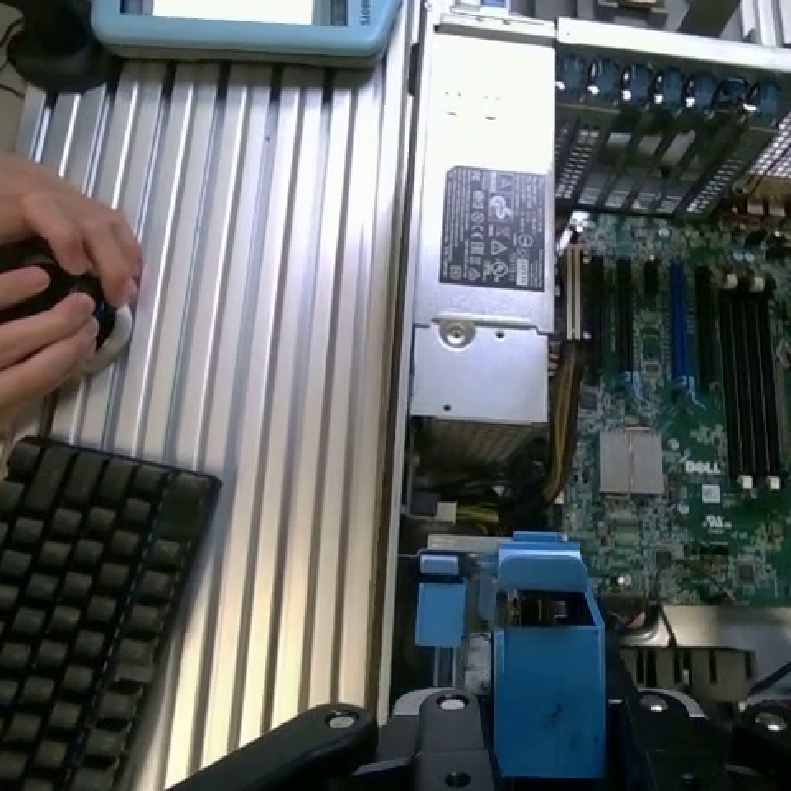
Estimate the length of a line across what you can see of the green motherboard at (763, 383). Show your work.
True size ≈ 27.9 cm
Endpoints: (756, 605), (768, 231)
Size in pixels = √((768 - 756)² + (605 - 231)²) = 374 px
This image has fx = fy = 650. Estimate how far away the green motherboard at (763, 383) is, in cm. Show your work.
Distance from the camera = focal length × true size / size in pixels = 650 × 27.9 / 374 = 48.5 cm
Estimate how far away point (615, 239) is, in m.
0.49
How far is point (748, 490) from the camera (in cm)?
44.8
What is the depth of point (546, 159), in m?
0.33
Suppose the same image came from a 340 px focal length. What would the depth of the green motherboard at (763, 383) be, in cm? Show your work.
Distance from the camera = focal length × true size / size in pixels = 340 × 27.9 / 374 = 25.4 cm
